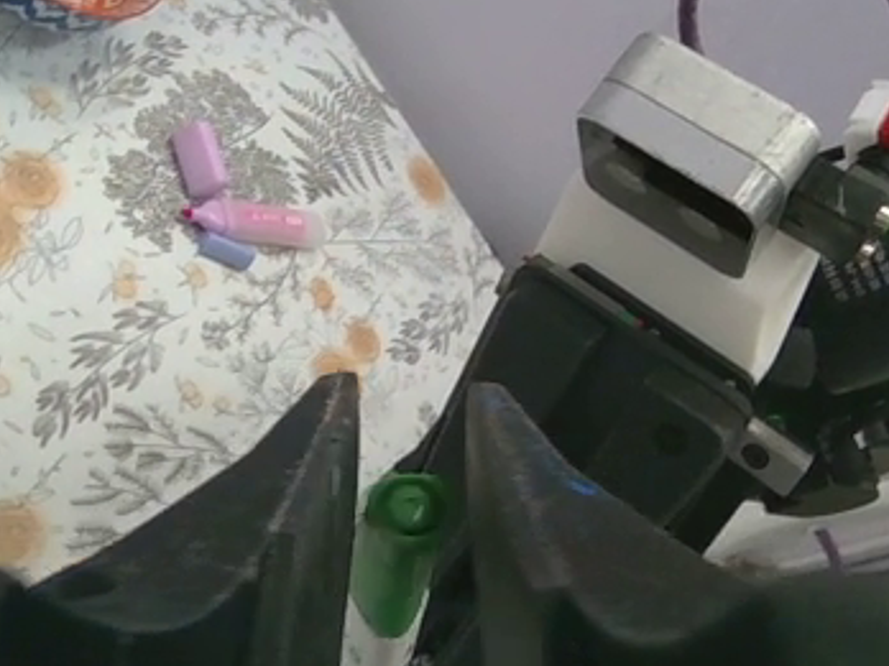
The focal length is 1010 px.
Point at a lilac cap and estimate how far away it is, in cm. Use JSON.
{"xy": [197, 154], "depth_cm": 55.0}
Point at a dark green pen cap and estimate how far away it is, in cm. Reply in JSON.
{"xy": [402, 524], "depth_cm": 13.8}
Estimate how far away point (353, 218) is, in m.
0.66
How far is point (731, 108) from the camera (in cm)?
18.7
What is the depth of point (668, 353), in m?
0.21
